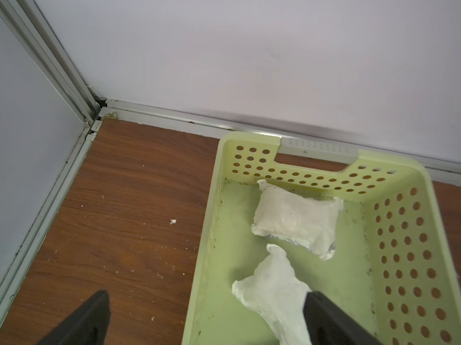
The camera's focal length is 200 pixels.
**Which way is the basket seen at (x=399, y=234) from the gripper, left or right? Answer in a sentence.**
To reach the basket seen at (x=399, y=234), the hand has to go right.

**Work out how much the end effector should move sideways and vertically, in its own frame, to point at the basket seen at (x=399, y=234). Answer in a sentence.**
The in-plane displacement from the gripper axis to the basket seen at (x=399, y=234) amounts to 21.1cm right and 6.0cm down.

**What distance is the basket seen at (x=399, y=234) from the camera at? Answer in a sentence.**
The distance from the camera to the basket seen at (x=399, y=234) is 21.7cm.

